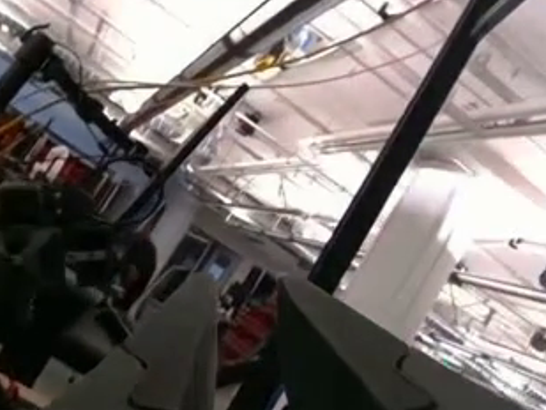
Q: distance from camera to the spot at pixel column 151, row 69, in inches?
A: Close to 216.0 in.
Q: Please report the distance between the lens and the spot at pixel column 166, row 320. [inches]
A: Around 3.2 in.
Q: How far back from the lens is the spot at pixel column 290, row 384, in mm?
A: Looks like 92 mm.
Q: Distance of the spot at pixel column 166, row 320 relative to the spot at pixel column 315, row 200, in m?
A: approx 6.094 m
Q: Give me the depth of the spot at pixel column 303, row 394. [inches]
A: 3.5 in, roughly.
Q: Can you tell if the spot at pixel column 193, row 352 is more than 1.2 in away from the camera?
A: yes
